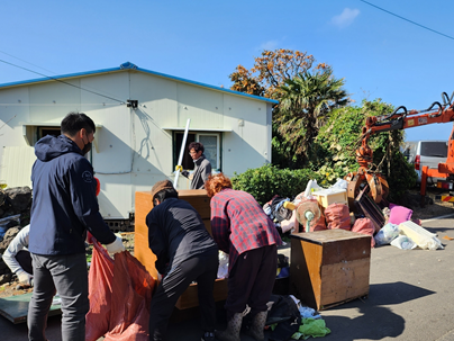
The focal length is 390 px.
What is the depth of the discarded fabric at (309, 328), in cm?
370.3
